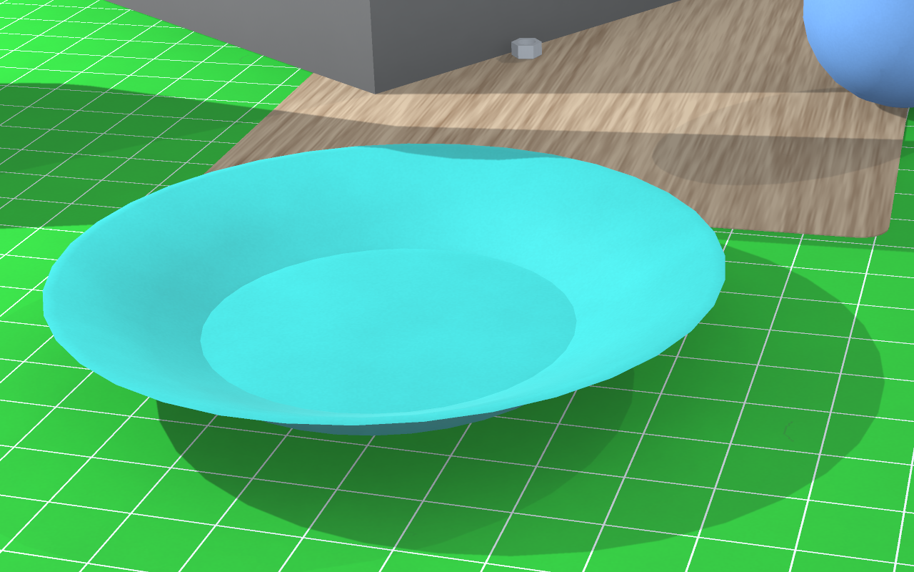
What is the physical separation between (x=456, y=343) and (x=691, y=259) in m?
0.062

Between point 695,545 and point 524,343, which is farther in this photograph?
point 524,343

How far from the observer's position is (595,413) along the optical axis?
0.422 m

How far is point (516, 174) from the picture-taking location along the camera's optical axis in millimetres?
513

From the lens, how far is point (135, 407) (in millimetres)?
433

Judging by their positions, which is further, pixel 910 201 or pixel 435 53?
pixel 435 53

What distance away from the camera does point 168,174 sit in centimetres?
57.2

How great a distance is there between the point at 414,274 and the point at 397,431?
0.083 m

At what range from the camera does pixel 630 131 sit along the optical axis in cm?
59.1

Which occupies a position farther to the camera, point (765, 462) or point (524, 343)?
point (524, 343)

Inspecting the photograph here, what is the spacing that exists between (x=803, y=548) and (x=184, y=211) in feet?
0.678

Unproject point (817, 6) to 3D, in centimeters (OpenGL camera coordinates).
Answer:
(11.5, 8.9, -58.2)

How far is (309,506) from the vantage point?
0.389 metres

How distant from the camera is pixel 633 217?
484 millimetres

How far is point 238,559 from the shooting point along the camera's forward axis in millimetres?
372

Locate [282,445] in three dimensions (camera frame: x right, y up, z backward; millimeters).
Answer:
(-39, -36, -414)

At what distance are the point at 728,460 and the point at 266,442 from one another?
10.4 centimetres
